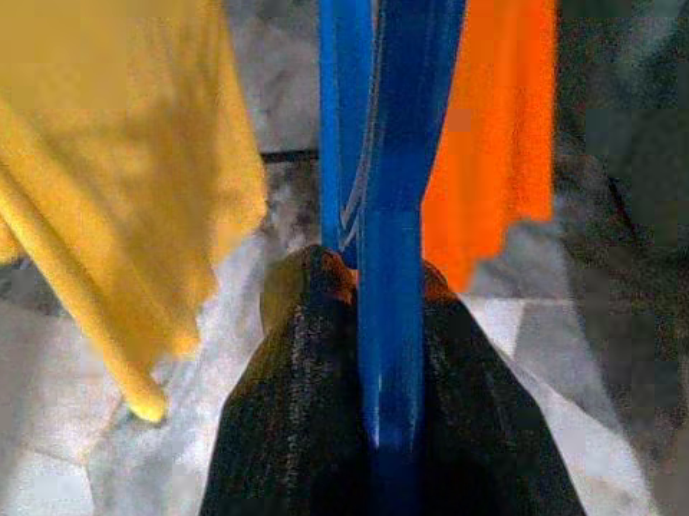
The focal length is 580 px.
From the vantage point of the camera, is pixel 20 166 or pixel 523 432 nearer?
pixel 523 432

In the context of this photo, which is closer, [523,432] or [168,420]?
[523,432]

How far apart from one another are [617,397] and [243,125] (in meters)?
0.630

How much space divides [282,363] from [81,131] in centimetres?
48.6

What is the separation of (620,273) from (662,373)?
0.534 ft

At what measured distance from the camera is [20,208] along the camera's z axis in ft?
1.476

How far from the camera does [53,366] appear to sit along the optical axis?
890 millimetres

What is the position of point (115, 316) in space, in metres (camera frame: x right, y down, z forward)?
(-0.236, 0.060, 0.584)

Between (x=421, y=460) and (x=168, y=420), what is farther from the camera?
(x=168, y=420)

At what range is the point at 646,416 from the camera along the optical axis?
0.819 m

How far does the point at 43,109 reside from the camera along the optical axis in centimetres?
45.2

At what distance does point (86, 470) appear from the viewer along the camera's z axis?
0.797 m

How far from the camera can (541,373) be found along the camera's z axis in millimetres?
850

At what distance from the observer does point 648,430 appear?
80.9cm

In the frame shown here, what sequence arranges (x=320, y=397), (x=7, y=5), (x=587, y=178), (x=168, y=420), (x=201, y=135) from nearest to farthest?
(x=320, y=397)
(x=7, y=5)
(x=201, y=135)
(x=168, y=420)
(x=587, y=178)

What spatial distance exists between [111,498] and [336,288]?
0.833 m

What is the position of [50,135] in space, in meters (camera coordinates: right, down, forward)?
(-0.241, -0.100, 0.464)

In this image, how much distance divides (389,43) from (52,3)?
466mm

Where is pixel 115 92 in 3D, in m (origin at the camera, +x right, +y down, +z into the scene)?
(-0.198, -0.143, 0.492)

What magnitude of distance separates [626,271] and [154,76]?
2.488 ft

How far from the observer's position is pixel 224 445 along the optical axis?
0.060 metres

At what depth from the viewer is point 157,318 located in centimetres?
65.7

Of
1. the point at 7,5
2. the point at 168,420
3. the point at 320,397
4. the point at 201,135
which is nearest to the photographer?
the point at 320,397
